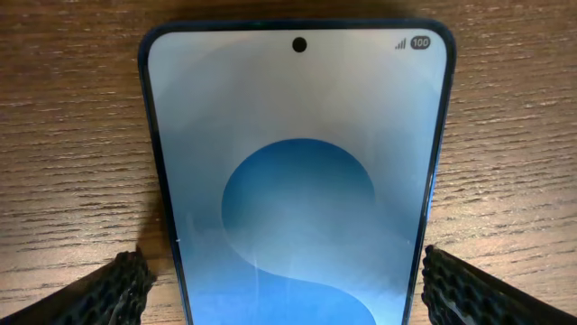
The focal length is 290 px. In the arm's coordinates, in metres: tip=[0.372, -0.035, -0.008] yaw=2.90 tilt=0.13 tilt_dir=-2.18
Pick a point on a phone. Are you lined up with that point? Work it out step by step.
Phone: at (297, 105)
Going straight down, the gripper lands at: (286, 266)
Gap right in the image ≈ 0.003 m
Gap up in the image ≈ 0.052 m
Image right, in the arm's axes = (cos(yaw), sin(yaw)) = (cos(2.90), sin(2.90)) = (-0.971, 0.239)
Image up, in the arm's axes = (-sin(yaw), cos(yaw)) = (-0.239, -0.971)
Move = gap right · image right + gap up · image up = 0.003 · (-0.971, 0.239) + 0.052 · (-0.239, -0.971) = (-0.015, -0.050) m
Goal = tip + move = (0.372, -0.035) + (-0.015, -0.050) = (0.357, -0.085) m
Length of the move = √((-0.015)² + (-0.050)²) = 0.052 m
Lined up (within 0.02 m)? 0.052 ≥ 0.02, so no
